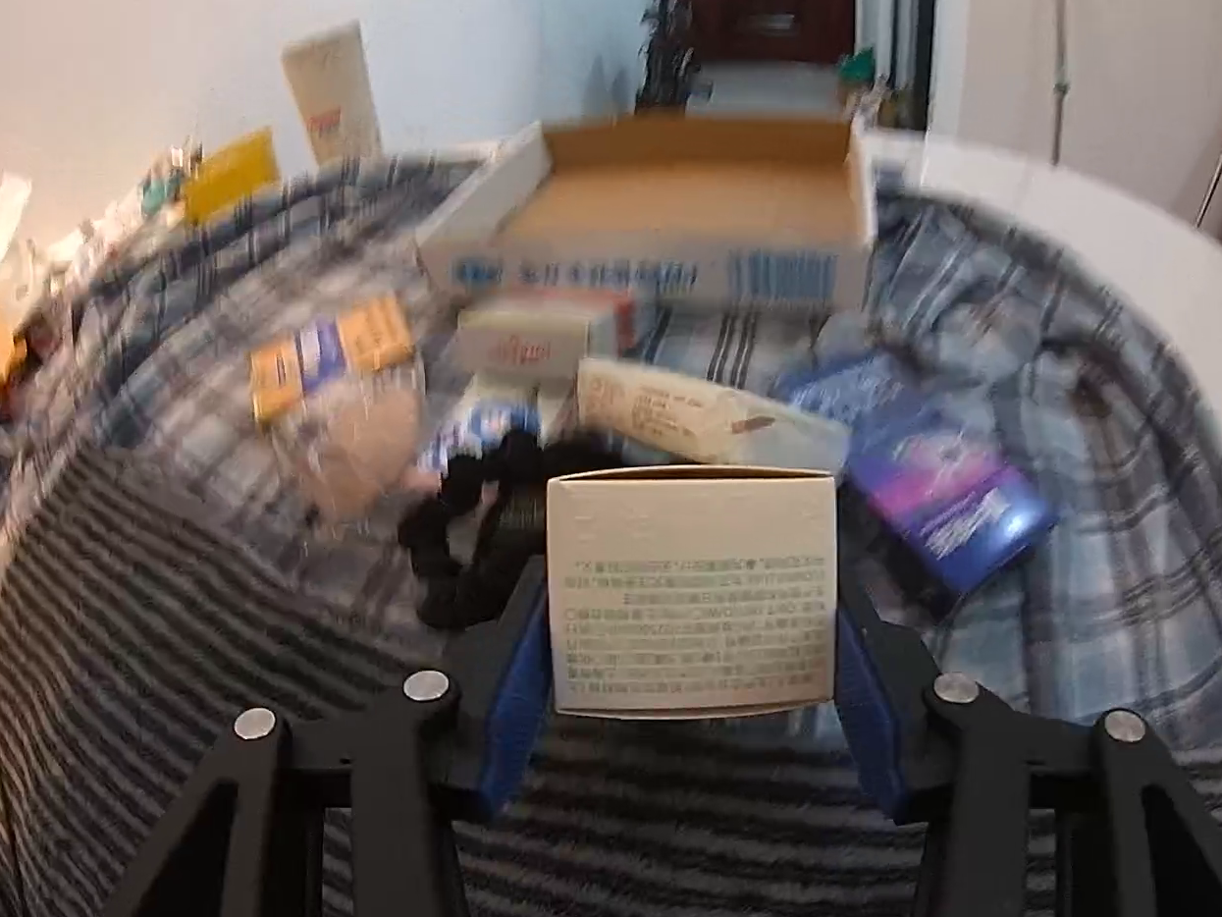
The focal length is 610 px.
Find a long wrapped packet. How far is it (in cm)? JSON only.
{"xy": [706, 409], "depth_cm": 17.5}
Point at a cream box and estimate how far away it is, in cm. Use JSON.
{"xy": [691, 591], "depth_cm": 9.8}
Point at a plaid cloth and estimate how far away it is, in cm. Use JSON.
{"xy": [1079, 390], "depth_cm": 23.1}
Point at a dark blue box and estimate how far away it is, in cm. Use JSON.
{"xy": [941, 473], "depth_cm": 17.5}
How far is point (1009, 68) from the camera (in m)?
1.138
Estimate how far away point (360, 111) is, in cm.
45.9
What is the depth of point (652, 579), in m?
0.098
